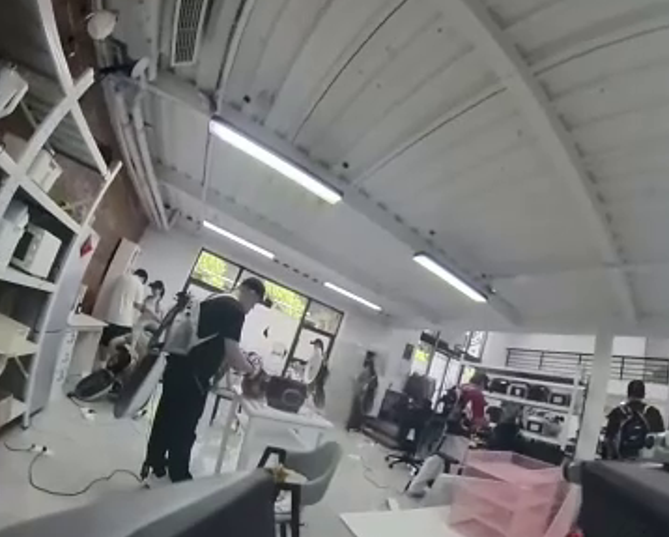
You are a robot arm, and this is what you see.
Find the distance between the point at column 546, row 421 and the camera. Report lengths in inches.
96.7 in
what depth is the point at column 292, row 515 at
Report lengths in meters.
1.007 m
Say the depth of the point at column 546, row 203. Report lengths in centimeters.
188.3 cm
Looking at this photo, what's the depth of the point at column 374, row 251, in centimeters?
414.5 cm
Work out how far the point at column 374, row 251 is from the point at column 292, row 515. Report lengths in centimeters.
350.9 cm
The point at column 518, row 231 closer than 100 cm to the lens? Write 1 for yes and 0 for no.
0
